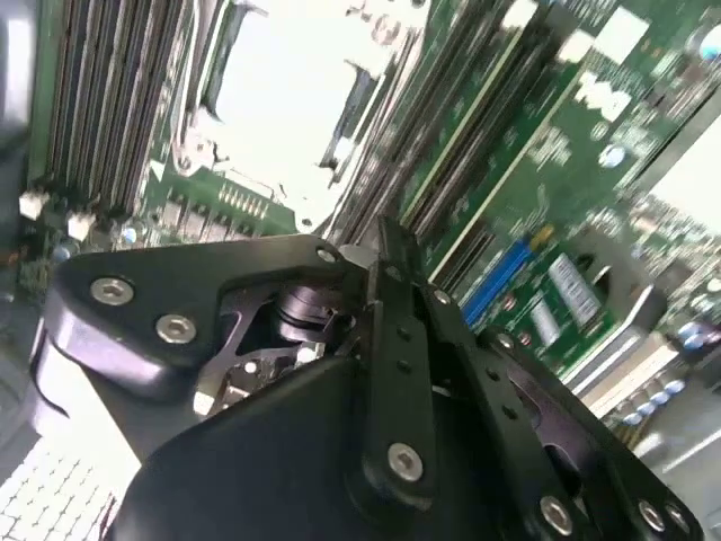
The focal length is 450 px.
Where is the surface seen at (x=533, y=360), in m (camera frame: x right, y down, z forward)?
(0.047, 0.025, 0.120)

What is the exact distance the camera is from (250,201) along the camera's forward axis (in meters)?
0.190

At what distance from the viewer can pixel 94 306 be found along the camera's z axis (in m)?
0.070

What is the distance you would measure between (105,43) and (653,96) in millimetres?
199

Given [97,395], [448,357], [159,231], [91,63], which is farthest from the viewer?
[159,231]

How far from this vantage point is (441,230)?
192mm

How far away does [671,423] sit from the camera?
0.225 m

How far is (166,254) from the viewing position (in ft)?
0.295

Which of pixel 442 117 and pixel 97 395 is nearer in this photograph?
pixel 97 395

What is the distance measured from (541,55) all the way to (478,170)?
0.045 m

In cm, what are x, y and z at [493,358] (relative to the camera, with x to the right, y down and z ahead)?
(3.2, 2.2, 10.5)

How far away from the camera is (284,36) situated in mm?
151

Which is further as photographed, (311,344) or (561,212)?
(561,212)

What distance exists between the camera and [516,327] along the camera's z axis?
0.555ft

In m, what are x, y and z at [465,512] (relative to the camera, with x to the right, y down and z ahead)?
(0.017, 0.038, 0.069)

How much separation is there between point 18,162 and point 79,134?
0.109 feet

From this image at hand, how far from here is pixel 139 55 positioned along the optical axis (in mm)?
163

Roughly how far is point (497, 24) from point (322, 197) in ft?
0.292

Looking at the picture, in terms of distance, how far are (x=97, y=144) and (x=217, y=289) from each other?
13.4 cm

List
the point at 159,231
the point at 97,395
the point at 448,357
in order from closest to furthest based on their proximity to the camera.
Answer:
the point at 97,395 < the point at 448,357 < the point at 159,231

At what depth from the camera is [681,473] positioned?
0.212m

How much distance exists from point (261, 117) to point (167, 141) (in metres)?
0.044

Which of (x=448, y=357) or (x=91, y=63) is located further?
(x=91, y=63)
